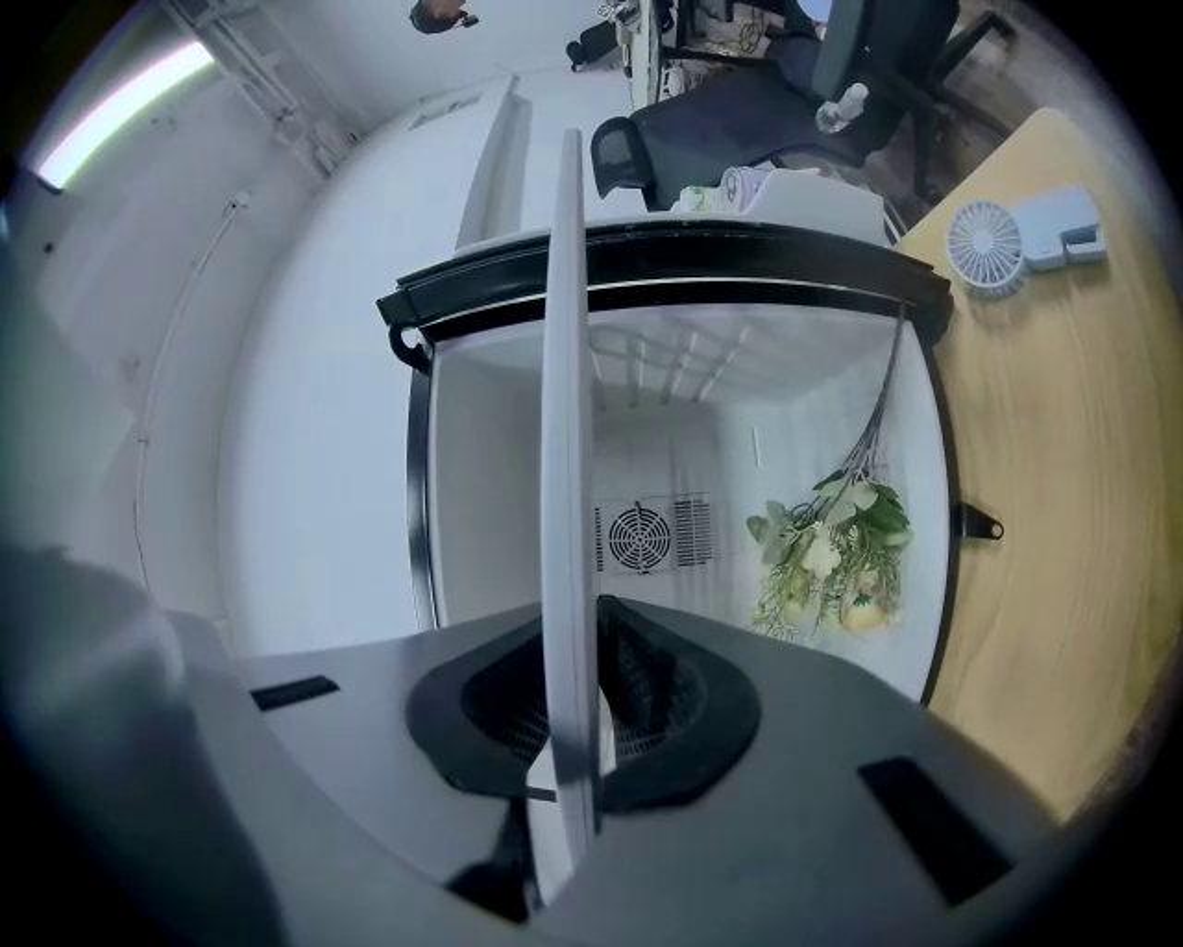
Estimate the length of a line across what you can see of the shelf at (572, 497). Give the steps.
Physical size ≈ 1.5 cm
Opposite edges: (541, 499), (590, 497)
Apparent size = √((590 − 541)² + (499 − 497)²) = 49 px
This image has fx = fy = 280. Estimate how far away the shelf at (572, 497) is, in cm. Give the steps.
Depth = focal length × physical size ÷ apparent size = 280 × 1.5 ÷ 49 = 8.6 cm
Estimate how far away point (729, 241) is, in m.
0.129
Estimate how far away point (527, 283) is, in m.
0.153
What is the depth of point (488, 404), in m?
0.236
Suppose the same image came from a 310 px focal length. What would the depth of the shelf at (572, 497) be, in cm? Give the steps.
Depth = focal length × physical size ÷ apparent size = 310 × 1.5 ÷ 49 = 9.5 cm
